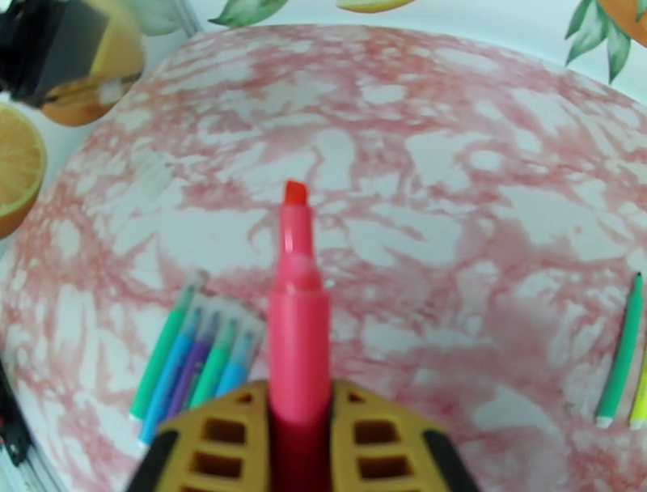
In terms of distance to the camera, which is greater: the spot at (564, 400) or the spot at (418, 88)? spot at (418, 88)
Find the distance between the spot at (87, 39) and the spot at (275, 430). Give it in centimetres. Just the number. 19.5
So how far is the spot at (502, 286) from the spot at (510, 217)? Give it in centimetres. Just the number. 5.8
